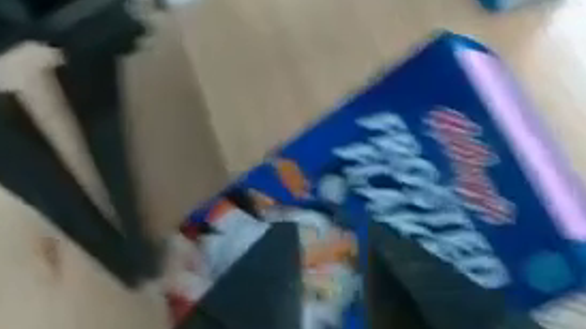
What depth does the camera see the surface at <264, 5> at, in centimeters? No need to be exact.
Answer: It's about 31 centimeters away.
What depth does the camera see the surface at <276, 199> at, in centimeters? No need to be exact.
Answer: It's about 20 centimeters away.
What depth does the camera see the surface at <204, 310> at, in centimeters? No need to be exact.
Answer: It's about 7 centimeters away.
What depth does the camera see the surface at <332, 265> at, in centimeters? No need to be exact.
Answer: It's about 18 centimeters away.
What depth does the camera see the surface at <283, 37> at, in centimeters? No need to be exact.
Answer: It's about 30 centimeters away.
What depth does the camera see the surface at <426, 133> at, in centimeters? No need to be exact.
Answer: It's about 17 centimeters away.
